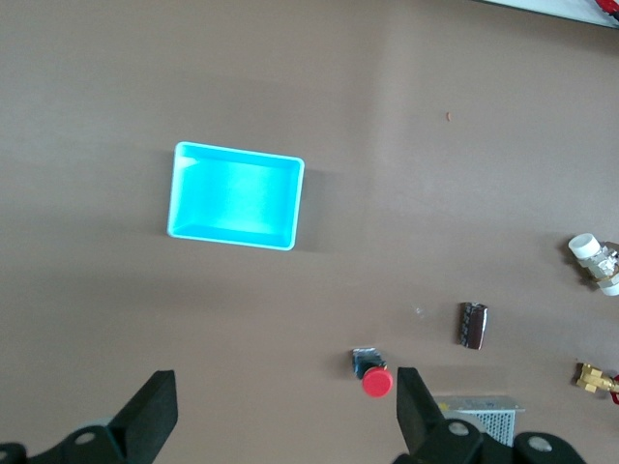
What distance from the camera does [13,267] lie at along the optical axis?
47.9cm

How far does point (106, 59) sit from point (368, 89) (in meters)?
0.335

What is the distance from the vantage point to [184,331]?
1.669 feet

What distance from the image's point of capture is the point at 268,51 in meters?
0.483

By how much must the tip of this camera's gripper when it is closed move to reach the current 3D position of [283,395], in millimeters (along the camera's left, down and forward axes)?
(30, 165, 368)

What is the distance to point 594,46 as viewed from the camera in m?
0.525

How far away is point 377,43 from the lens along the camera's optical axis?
49.6 cm

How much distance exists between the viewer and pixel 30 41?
45.5 centimetres

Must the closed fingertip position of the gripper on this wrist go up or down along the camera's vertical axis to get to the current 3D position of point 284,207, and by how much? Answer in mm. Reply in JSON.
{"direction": "up", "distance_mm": 101}

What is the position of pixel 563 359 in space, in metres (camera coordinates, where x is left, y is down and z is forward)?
(-0.385, 0.189, 0.570)

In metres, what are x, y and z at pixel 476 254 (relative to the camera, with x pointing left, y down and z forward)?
(-0.236, 0.027, 0.539)

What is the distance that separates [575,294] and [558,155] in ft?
0.692

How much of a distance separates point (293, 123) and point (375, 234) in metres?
0.187

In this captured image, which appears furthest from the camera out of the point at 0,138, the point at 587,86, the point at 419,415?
the point at 587,86

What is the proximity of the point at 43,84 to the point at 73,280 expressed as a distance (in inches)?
9.82

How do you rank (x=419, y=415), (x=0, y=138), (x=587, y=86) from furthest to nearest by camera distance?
(x=587, y=86) > (x=0, y=138) > (x=419, y=415)

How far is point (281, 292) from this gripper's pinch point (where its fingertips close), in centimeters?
35.4

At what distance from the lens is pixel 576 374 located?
575mm

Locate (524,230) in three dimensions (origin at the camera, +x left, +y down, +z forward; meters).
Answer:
(-0.309, -0.008, 0.543)

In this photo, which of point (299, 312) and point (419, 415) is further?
point (299, 312)

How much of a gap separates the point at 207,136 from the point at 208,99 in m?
0.048

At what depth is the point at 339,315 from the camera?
528mm

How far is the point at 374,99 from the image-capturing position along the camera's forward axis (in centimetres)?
50.3

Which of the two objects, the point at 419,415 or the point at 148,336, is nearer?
the point at 419,415

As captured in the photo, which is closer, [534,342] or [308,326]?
[308,326]

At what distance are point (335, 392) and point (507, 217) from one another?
35.4cm

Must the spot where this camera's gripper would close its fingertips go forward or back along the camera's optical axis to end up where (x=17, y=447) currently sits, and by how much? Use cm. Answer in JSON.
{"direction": "back", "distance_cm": 6.4}
